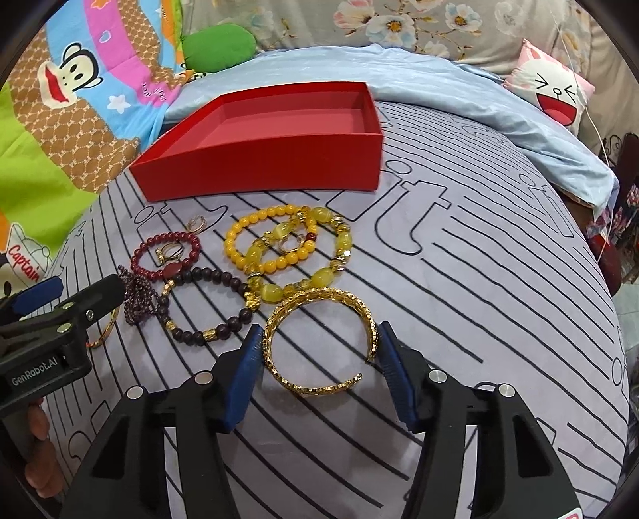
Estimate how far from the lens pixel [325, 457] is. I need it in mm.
About 89 millimetres.

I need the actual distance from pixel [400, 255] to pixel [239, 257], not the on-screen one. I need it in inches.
About 4.1 inches.

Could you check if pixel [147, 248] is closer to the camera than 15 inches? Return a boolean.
True

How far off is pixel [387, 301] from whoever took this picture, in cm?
About 13.6 centimetres.

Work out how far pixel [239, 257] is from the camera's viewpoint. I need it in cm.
About 15.5 centimetres.

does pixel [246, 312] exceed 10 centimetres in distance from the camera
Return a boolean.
True

